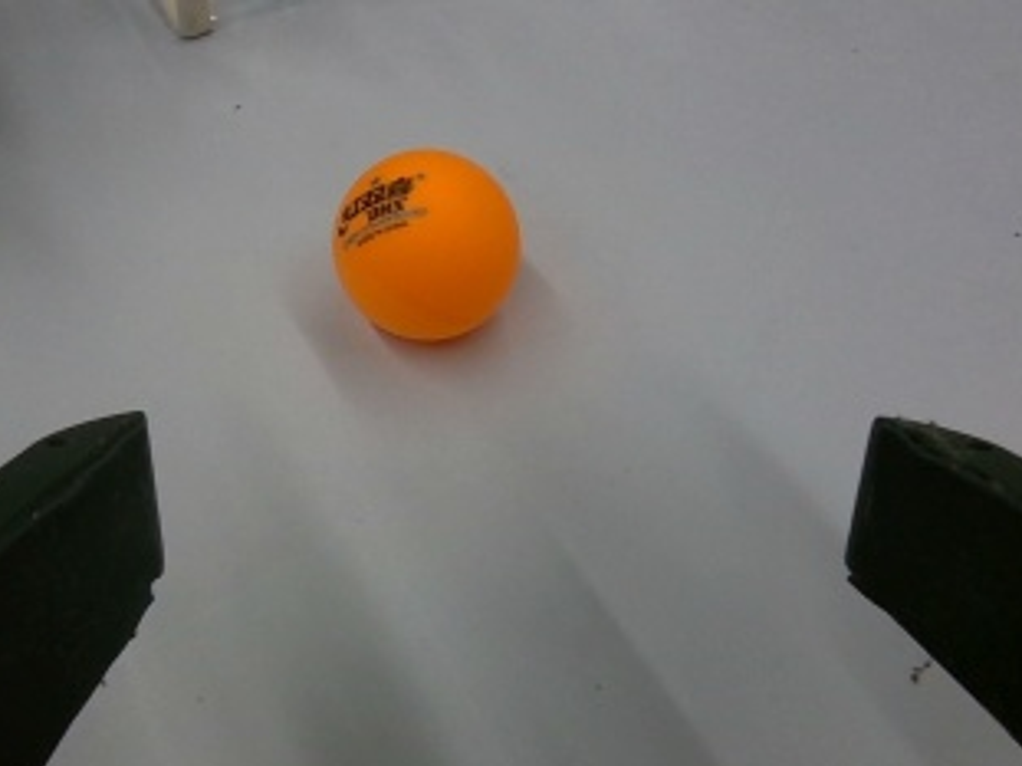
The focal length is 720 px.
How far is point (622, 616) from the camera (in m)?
0.133
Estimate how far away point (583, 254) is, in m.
0.178
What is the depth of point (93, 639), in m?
0.070
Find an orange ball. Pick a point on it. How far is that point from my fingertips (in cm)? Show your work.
Where the fingertips would meet: pixel (498, 435), depth ≈ 11.2 cm
Orange ball: pixel (425, 235), depth ≈ 13.4 cm
Forward = object depth − fingertip depth = 13.4 − 11.2 = 2.2 cm
Right of the fingertips ≈ -1.2 cm
Down from the fingertips ≈ -3.6 cm
Straight-line distance = √(forward² + right² + down²) = √(2.2² + (-1.2)² + (-3.6)²) = 4.4 cm
